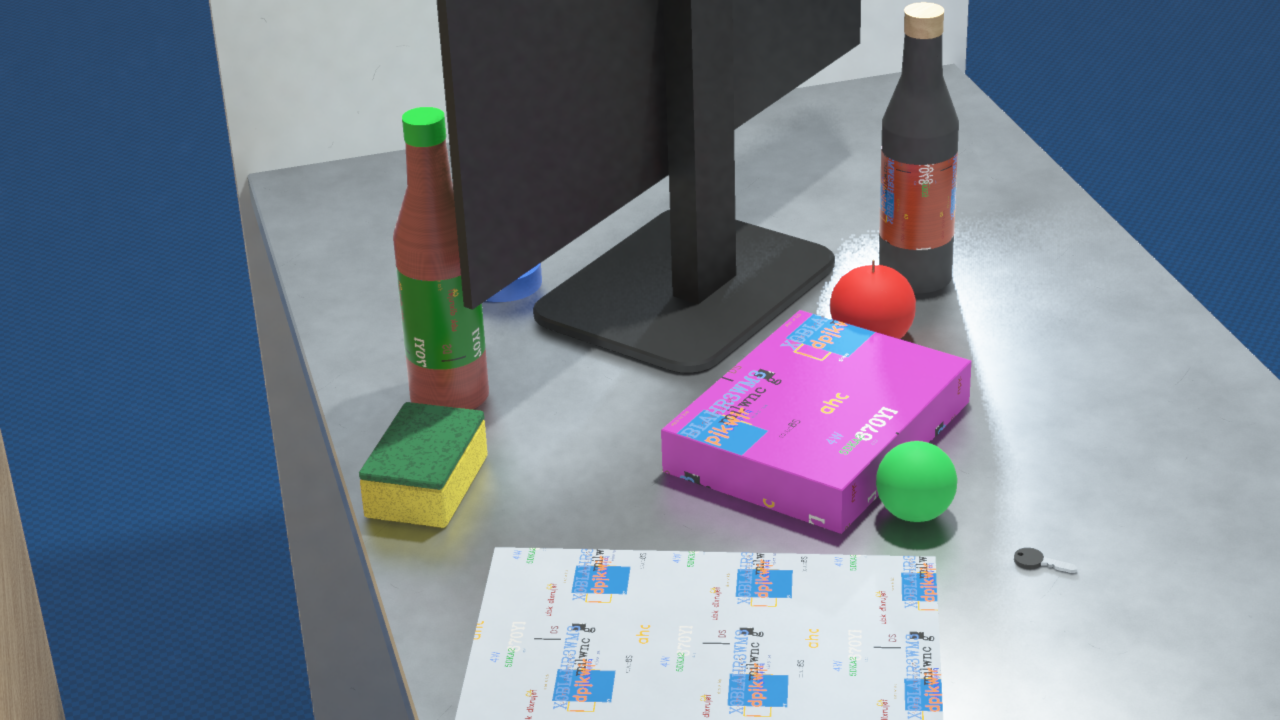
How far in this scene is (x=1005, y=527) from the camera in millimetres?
1501

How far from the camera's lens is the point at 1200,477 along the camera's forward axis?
1.543 metres

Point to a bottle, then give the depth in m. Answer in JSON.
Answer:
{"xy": [435, 276], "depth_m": 1.583}

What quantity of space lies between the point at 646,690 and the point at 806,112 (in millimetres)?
839

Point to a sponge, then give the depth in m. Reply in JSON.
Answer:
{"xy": [423, 464], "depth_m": 1.521}

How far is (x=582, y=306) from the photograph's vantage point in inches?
69.11

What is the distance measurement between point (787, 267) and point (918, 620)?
454 mm

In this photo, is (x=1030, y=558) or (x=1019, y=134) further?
(x=1019, y=134)

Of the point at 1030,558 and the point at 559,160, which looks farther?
the point at 559,160

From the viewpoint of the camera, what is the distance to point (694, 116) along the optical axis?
166.6cm

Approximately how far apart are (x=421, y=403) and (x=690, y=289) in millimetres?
244

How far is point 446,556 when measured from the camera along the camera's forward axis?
1495 mm

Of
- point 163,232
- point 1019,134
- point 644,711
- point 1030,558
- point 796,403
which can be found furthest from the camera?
point 163,232

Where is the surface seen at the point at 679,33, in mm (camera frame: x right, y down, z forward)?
(29, -242, 1637)

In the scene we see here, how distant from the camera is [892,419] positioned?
155.2 cm

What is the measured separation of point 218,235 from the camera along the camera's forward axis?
3.478 metres

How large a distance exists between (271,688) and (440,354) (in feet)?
3.373

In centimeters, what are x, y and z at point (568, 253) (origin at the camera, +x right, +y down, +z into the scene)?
(-6.0, -8.9, 185.1)

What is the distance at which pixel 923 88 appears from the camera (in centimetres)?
169.4
